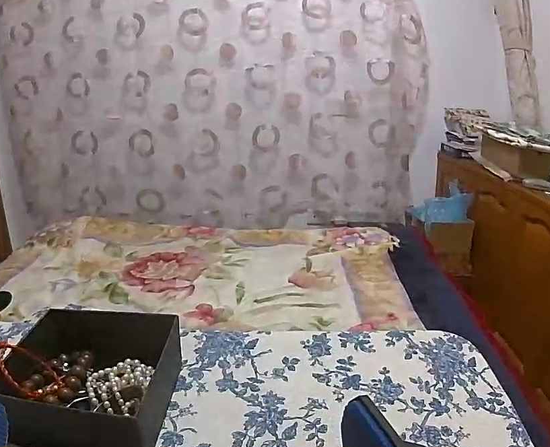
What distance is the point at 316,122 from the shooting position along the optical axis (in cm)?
212.6

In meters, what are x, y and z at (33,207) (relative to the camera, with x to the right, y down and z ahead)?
(-1.393, -0.134, 2.134)

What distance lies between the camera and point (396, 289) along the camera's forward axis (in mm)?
1132

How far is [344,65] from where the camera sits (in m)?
2.034

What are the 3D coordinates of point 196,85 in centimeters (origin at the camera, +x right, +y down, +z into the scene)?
(-36.9, -71.6, 203.7)

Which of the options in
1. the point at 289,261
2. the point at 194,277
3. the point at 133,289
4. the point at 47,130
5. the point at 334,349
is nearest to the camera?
the point at 334,349

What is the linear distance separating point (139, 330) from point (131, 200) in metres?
1.961

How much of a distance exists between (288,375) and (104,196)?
2.055m

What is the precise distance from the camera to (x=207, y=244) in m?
1.404

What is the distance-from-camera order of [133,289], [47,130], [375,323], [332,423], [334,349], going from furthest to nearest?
[47,130]
[133,289]
[375,323]
[334,349]
[332,423]

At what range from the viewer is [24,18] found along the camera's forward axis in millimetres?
1807

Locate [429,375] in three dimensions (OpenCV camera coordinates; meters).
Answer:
(0.153, 0.134, 0.357)

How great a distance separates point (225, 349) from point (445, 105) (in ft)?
7.181

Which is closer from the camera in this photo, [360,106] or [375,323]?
[375,323]

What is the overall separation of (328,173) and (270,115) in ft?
1.387

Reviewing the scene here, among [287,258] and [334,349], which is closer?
[334,349]

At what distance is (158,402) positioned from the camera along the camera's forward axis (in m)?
0.274

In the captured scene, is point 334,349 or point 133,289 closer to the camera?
point 334,349

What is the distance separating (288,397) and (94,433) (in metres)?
0.164

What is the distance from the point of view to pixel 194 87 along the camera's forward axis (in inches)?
80.18

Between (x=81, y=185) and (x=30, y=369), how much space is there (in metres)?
2.048

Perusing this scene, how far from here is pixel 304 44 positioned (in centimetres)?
200.4

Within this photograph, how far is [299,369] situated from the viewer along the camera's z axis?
0.364m
